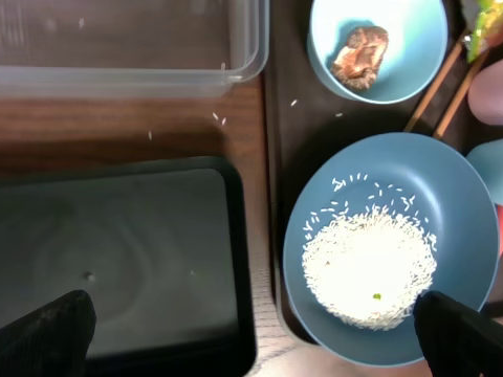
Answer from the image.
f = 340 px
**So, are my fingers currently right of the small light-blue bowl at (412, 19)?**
No.

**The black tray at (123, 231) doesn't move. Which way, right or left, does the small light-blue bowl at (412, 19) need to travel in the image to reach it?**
Left.

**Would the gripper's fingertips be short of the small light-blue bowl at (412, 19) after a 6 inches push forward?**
Yes.

